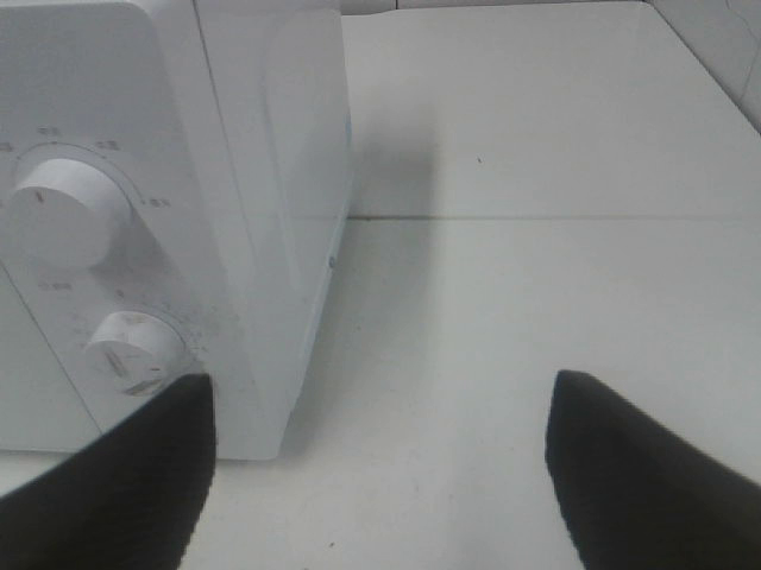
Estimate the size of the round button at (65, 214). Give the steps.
Actual size ≈ 3.9 cm
Endpoints: (37, 257), (96, 169)
Size in pixels = sqrt((96 - 37)^2 + (257 - 169)^2) = 106 px
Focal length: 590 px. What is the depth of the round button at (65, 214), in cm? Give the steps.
Depth = focal length * actual size / size in pixels = 590 * 3.9 / 106 = 21.7 cm
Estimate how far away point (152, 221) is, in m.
0.22
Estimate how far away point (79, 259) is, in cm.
21.2
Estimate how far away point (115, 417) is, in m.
0.30
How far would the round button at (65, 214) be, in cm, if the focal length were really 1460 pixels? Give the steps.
Depth = focal length * actual size / size in pixels = 1460 * 3.9 / 106 = 53.7 cm
